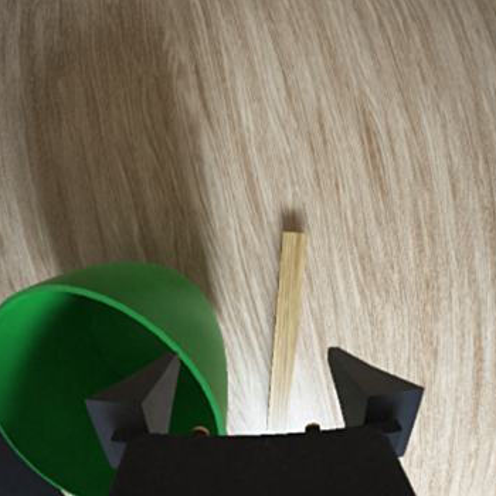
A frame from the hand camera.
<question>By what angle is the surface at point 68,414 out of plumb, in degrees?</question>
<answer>5</answer>
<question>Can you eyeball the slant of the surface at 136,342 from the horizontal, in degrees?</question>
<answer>0</answer>
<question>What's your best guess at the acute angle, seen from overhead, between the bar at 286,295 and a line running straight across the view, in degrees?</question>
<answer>87</answer>
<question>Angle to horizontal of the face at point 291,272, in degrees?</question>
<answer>0</answer>
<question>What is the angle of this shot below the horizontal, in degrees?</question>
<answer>82</answer>
